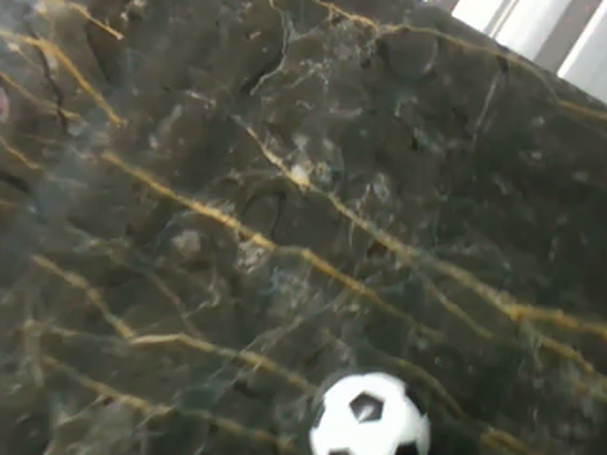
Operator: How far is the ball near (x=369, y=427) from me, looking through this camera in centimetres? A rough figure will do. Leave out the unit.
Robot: 22
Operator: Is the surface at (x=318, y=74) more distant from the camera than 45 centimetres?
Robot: No.
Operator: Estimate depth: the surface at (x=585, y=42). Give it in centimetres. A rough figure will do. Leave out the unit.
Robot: 28
